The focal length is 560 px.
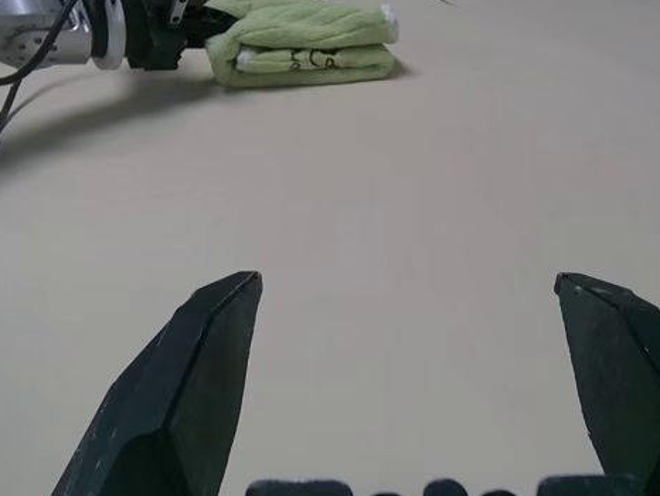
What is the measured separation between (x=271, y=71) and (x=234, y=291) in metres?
0.39

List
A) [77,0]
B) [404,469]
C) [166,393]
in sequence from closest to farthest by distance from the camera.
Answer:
[166,393], [404,469], [77,0]

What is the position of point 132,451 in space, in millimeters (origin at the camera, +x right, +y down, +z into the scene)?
(-27, 28, 76)

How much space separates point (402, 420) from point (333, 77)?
0.34 metres

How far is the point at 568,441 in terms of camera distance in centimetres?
18.4

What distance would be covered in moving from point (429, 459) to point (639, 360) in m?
0.11

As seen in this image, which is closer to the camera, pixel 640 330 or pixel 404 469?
pixel 640 330

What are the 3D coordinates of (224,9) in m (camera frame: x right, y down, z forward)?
(-0.091, -0.206, 0.482)

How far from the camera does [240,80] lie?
470 mm

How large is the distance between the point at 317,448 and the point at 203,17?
15.12 inches

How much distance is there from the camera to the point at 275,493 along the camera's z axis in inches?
2.55

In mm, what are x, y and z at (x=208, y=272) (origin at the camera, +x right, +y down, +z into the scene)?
(-58, 12, 273)

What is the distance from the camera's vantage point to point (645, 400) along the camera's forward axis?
8.3 cm

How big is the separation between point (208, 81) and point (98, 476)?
0.47 meters

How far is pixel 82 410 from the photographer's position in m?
0.22

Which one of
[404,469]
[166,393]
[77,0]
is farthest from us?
[77,0]

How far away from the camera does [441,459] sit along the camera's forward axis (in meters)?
0.18

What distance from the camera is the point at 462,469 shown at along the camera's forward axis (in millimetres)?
181

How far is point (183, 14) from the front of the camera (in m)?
0.45

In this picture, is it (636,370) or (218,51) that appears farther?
(218,51)

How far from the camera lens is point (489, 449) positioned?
185 millimetres

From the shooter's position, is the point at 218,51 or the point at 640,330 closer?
the point at 640,330

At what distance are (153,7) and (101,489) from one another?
436 mm
